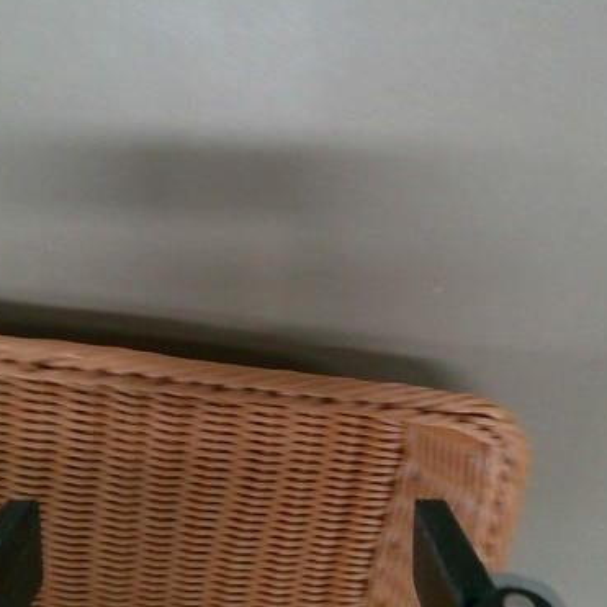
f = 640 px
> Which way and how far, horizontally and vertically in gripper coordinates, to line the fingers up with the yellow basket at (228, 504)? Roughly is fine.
Left by 1 centimeter, down by 7 centimeters
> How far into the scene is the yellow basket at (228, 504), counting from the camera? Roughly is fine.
Roughly 32 centimeters
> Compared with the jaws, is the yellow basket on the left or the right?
Left
